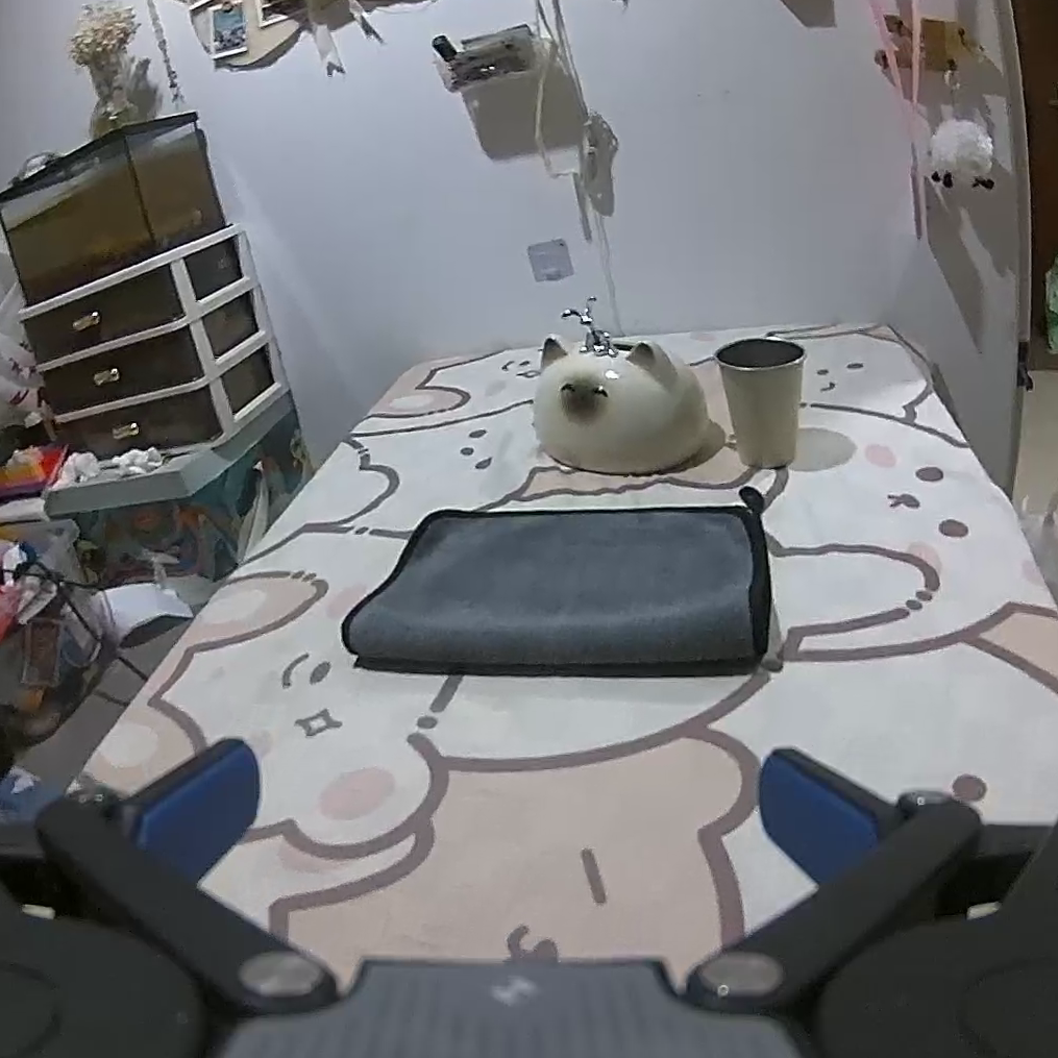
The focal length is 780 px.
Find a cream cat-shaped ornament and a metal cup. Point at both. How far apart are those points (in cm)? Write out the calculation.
Cream cat-shaped ornament: at (612, 409), depth ≈ 69.4 cm
Metal cup: at (757, 366), depth ≈ 67.7 cm
Difference across the image ≈ 14.2 cm
Depth difference = 69.4 - 67.7 = 1.7 cm
Total distance = sqrt(difference across the image^2 + depth difference^2) = sqrt(14.2^2 + 1.7^2) = 14.3 cm
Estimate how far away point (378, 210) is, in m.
1.033
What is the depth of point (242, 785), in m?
0.121
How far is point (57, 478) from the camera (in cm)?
110.1
